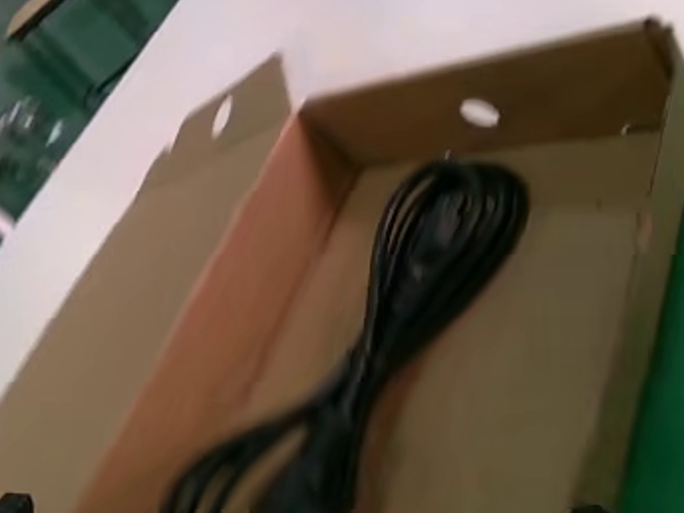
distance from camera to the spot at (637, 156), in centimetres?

31.4 centimetres.

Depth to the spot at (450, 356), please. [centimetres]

30.6 centimetres.

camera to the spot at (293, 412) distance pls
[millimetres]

293 millimetres.

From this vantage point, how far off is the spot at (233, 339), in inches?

14.1 inches.

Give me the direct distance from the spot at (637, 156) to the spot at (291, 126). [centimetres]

16.3 centimetres.

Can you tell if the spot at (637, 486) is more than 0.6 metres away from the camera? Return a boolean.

False

